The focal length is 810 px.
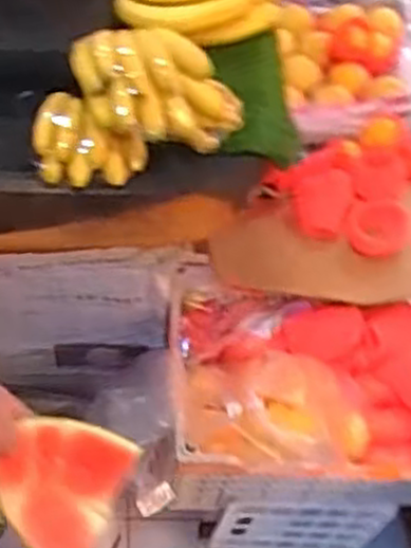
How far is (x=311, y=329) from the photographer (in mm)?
1353

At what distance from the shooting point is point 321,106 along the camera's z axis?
1.613 m

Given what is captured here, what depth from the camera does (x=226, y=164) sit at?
0.990 meters

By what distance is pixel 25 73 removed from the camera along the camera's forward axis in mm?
966

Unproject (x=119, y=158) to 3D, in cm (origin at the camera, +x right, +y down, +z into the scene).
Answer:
(-9.6, -12.8, 92.2)

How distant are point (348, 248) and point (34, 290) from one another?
0.538 m

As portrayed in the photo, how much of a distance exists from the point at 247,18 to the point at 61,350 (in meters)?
0.634

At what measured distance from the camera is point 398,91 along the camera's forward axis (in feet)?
5.520

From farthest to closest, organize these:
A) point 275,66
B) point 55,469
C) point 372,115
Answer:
point 372,115 > point 275,66 > point 55,469

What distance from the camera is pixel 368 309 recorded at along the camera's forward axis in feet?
4.368

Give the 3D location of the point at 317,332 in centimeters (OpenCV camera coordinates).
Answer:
(18.4, 9.8, 135.5)

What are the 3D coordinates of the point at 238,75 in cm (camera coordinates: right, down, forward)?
(4.1, -25.3, 108.4)

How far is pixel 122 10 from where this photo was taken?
103.4 cm

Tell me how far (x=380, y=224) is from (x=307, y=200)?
0.141 metres

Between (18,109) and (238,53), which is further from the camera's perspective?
(238,53)

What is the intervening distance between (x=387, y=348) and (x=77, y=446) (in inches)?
26.27

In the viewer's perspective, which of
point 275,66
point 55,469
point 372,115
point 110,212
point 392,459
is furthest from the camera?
point 372,115

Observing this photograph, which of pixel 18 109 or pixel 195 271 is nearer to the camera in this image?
pixel 18 109

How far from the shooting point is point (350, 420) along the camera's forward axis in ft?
3.971

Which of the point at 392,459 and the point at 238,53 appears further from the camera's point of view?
the point at 392,459

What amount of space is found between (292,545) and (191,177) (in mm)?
836

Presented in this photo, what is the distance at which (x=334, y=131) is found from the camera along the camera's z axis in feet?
5.249

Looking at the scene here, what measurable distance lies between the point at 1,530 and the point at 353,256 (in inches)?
30.13
